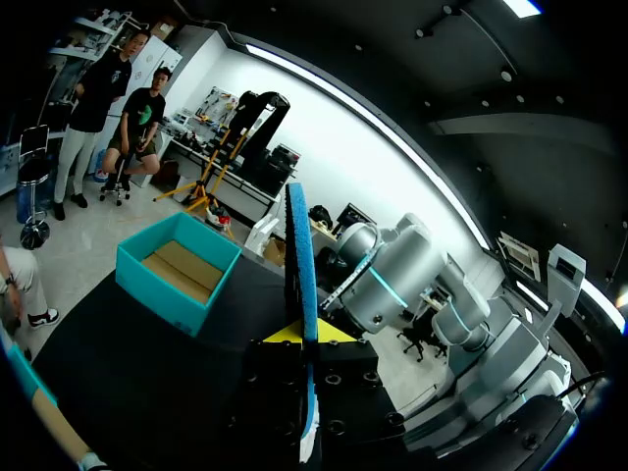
real distance pixel (410, 160) to pixel (355, 294) = 3.6 metres
depth reading for pixel (385, 340) = 2.8 metres
straight-line distance pixel (317, 111) to pixel (324, 238) = 2.1 metres
depth at pixel (222, 199) = 3.1 metres
